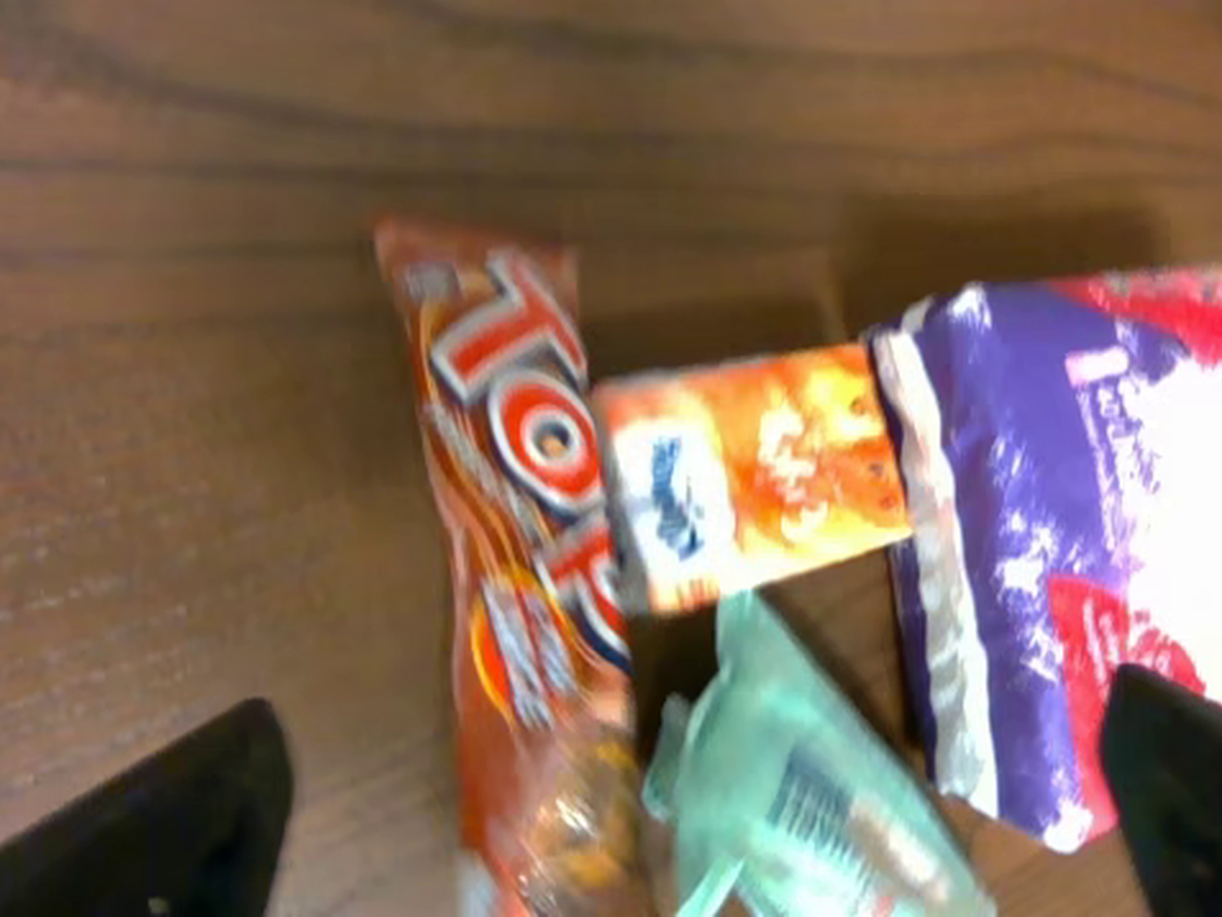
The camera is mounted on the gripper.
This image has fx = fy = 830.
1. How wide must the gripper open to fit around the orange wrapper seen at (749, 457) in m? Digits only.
0.050
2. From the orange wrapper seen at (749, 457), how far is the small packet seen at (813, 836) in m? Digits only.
0.083
